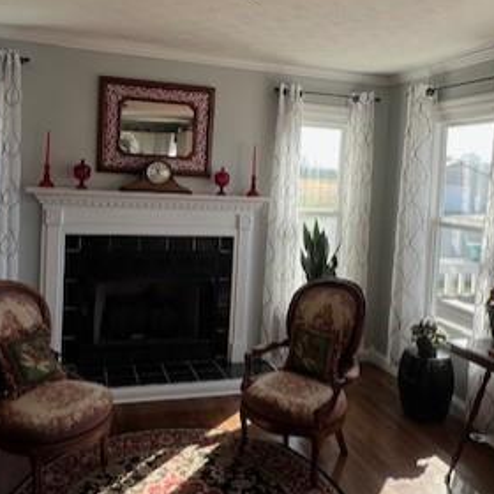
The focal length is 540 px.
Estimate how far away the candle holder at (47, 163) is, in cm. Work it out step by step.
Edges: (49, 131), (41, 187)
True span ≈ 39.3 cm
Span in pixels = √((49 − 41)² + (187 − 131)²) = 57 px
Depth = focal length × true span ÷ span in pixels = 540 × 39.3 ÷ 57 = 372.3 cm
